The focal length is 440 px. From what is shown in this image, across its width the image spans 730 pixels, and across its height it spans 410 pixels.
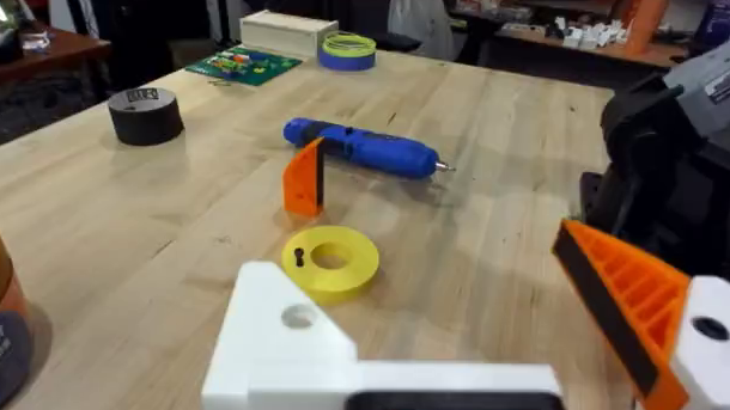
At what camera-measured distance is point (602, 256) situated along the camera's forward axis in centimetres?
17.9

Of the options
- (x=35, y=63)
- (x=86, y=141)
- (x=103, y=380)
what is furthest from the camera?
(x=35, y=63)

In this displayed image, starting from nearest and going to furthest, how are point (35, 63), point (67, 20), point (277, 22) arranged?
1. point (277, 22)
2. point (35, 63)
3. point (67, 20)

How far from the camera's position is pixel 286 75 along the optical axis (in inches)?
32.48

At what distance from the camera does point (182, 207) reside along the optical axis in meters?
0.468

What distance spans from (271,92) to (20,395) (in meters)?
0.572

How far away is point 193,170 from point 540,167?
17.76 inches

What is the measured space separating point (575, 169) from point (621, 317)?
0.482m

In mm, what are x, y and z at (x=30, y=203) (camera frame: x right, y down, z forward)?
(-357, -1, 456)

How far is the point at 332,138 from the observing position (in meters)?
0.554

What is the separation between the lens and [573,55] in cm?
178.8

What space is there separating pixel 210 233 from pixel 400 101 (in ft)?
1.451

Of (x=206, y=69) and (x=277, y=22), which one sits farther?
(x=277, y=22)

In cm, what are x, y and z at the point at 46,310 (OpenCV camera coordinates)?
(-25.8, 8.5, 34.6)

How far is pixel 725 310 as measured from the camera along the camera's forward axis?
0.150 m

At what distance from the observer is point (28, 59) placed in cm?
112.3

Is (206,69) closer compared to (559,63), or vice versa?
(206,69)

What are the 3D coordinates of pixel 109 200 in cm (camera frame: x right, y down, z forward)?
(-28.0, -0.5, 47.2)

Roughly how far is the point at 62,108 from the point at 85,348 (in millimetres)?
3056

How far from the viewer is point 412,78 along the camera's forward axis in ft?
2.807

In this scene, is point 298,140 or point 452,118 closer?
point 298,140

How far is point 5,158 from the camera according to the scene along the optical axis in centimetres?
52.5

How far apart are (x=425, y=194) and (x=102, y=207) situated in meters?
0.359
